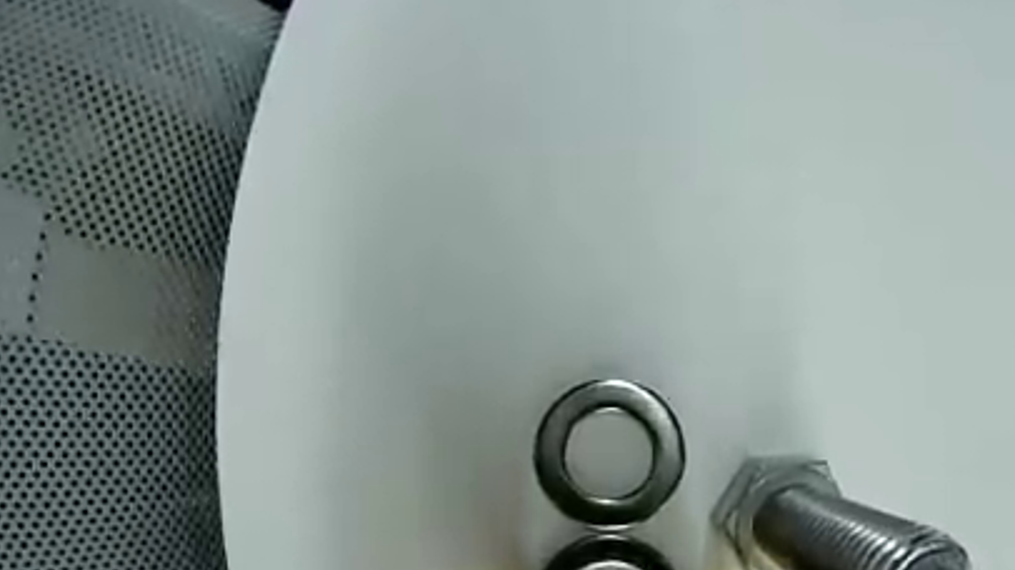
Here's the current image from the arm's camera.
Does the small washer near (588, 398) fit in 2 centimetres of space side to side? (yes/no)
No.
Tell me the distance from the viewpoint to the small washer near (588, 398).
Roughly 127 millimetres.
